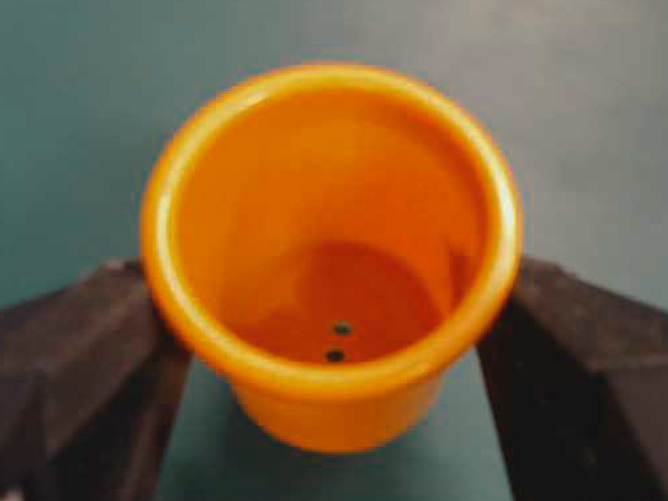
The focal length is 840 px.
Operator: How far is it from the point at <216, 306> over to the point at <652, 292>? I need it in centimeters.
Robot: 9.3cm.
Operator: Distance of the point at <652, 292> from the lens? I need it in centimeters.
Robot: 17.7cm.
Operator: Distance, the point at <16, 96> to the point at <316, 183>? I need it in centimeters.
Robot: 10.5cm.
